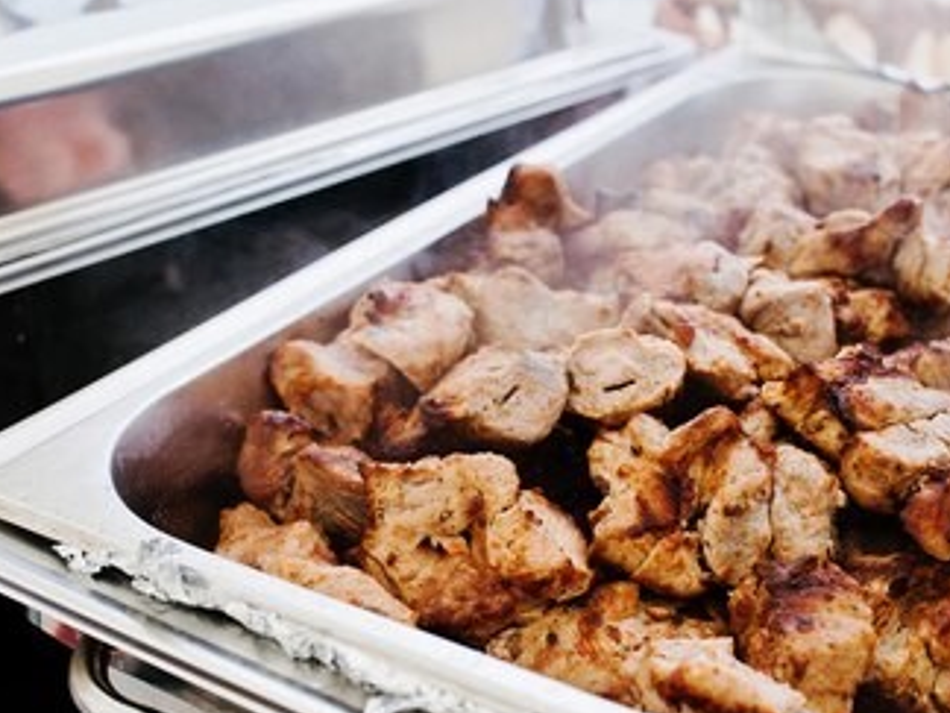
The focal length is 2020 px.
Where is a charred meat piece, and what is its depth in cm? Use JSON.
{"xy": [699, 503], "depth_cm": 65.5}
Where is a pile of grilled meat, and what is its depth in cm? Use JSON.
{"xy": [755, 423], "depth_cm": 68.8}
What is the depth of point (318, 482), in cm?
66.9
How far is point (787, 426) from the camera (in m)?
0.694
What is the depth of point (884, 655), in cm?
62.0
